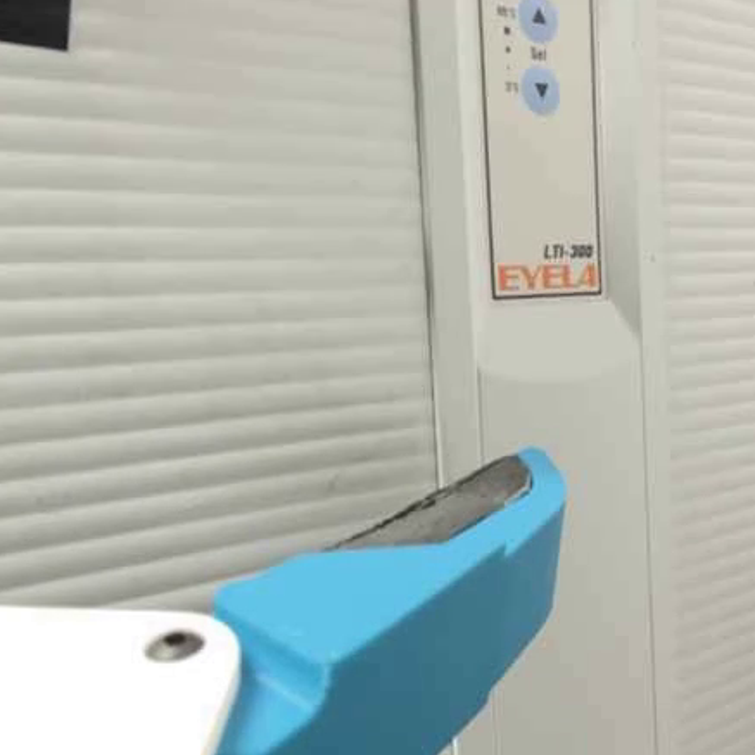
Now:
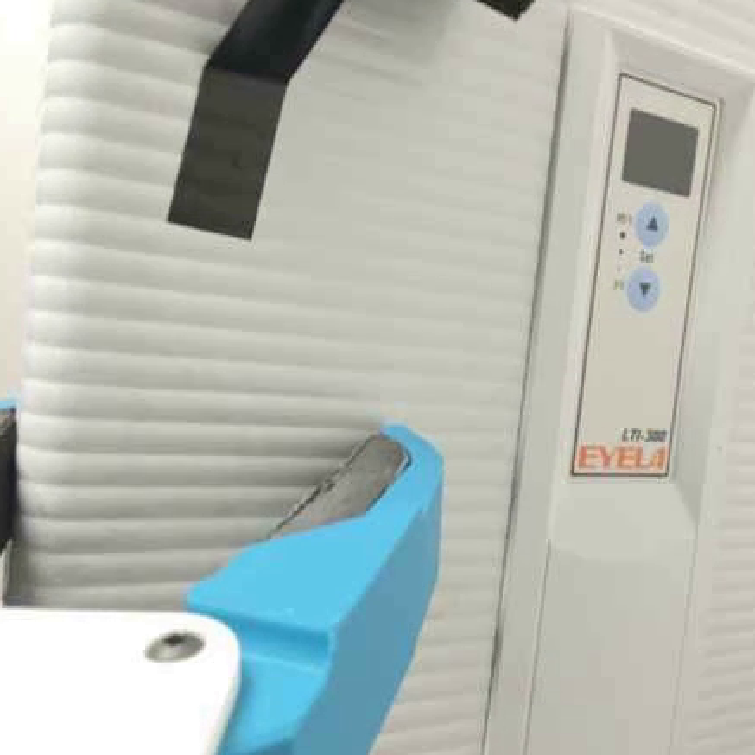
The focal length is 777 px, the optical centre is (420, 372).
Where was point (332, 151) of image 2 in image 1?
out of view
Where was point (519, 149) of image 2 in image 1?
out of view
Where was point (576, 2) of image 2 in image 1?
out of view
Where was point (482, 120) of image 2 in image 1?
out of view
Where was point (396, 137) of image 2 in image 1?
out of view
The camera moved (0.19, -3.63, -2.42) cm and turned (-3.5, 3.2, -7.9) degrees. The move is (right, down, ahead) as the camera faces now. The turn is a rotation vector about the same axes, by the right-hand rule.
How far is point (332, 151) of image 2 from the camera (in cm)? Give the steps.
Match in image 1: out of view, so can't triangulate
Depth by eye ≈ 11.2 cm
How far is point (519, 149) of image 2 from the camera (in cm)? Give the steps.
Match in image 1: out of view, so can't triangulate
Depth by eye ≈ 12.7 cm
